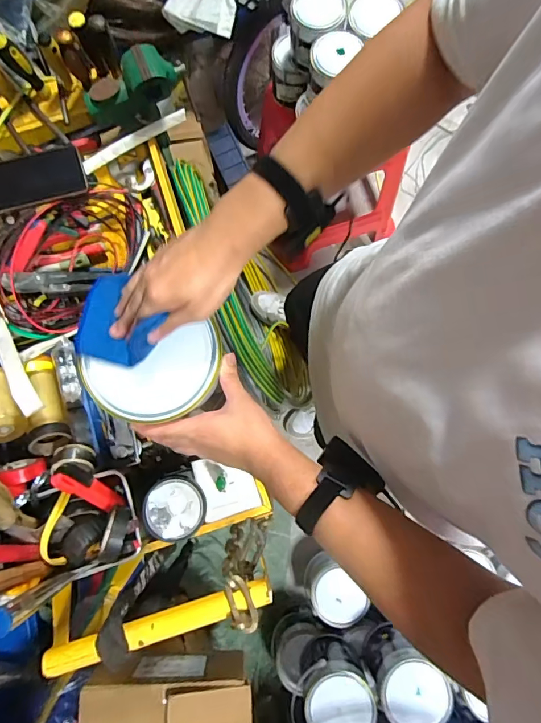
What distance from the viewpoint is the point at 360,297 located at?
379 mm

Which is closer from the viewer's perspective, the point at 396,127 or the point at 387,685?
the point at 396,127

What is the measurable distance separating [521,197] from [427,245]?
0.08m

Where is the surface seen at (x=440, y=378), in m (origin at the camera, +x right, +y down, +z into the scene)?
(0.106, 0.009, 0.278)

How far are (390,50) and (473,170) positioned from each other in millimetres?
138

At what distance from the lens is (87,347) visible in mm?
451

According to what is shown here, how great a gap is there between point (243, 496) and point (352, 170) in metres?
0.45

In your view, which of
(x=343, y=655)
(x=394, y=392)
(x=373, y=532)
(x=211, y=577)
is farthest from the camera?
(x=211, y=577)

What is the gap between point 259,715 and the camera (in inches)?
45.30

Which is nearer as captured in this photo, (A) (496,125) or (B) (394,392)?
(A) (496,125)

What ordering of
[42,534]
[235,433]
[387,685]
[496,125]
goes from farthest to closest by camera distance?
[387,685] → [42,534] → [235,433] → [496,125]

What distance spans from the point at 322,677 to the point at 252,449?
79.9cm

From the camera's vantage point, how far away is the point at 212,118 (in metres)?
1.55

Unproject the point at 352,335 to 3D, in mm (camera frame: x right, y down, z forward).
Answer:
(69, -24, 376)

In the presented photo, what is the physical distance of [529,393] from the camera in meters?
0.21

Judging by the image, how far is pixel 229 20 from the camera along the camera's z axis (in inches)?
38.50

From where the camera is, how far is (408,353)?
30.5 centimetres

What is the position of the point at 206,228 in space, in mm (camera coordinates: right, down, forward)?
(-58, -120, 381)

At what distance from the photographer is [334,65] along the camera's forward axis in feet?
2.58

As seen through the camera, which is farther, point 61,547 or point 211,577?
point 211,577

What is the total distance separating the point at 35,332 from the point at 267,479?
0.41 m

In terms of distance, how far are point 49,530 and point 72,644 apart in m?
0.15

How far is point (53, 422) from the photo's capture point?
1.864 feet
